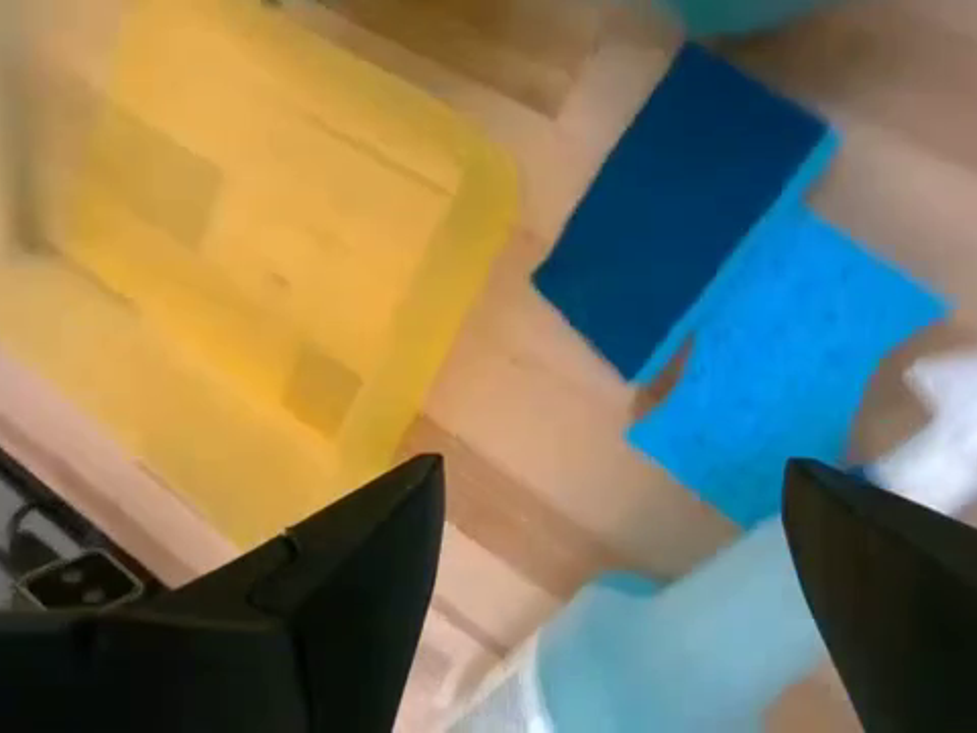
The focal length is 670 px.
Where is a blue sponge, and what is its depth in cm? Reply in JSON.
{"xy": [819, 308], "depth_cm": 21.9}
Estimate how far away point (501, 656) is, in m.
0.302
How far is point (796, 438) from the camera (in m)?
0.227
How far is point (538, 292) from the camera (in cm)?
25.3
